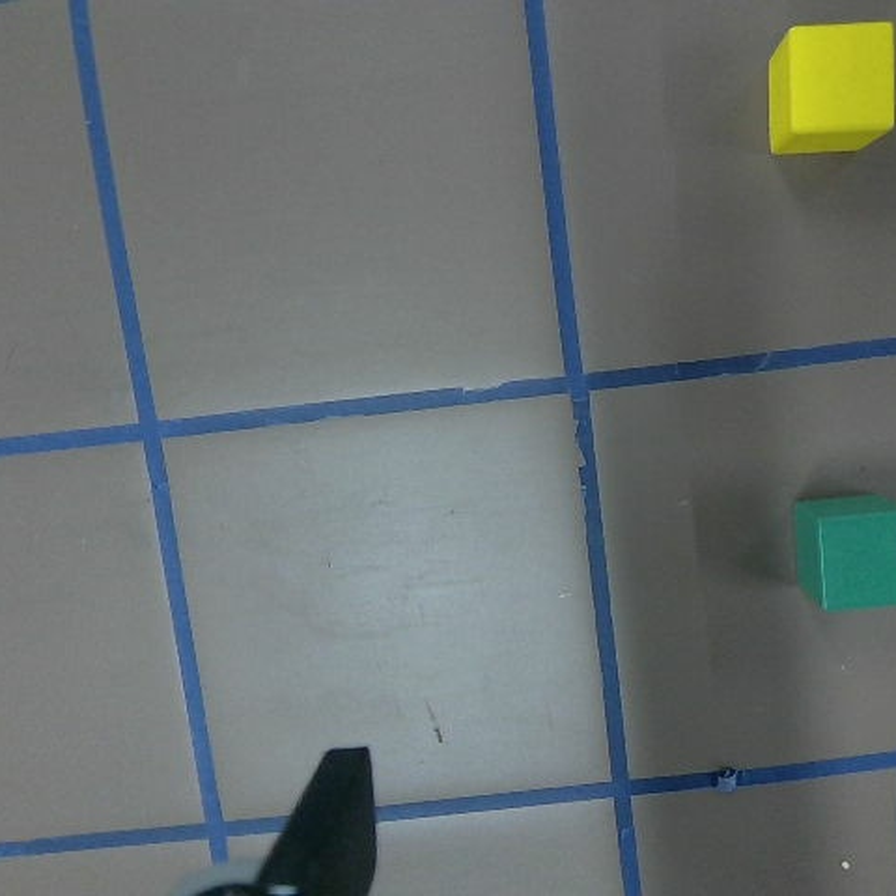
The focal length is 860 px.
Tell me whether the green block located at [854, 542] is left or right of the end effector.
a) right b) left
a
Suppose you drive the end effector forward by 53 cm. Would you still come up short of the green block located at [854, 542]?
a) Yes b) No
b
